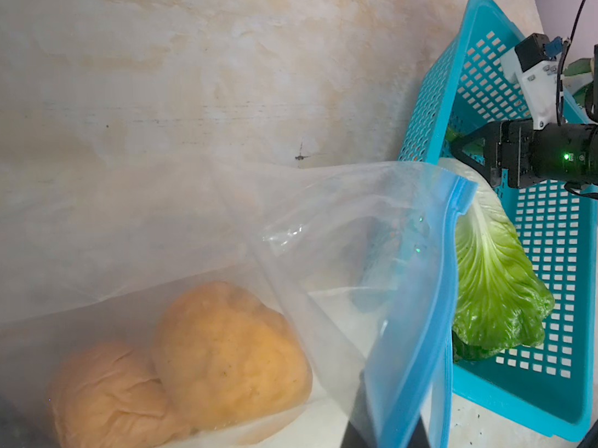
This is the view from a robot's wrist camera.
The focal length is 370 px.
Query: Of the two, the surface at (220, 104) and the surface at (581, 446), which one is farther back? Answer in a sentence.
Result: My answer is the surface at (581, 446).
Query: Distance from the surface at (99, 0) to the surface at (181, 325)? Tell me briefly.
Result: Somewhere around 22.7 centimeters.
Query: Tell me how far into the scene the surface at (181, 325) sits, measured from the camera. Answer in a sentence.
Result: It's 20.7 centimeters away.
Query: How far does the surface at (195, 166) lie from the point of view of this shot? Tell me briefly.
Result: Close to 29.8 centimeters.
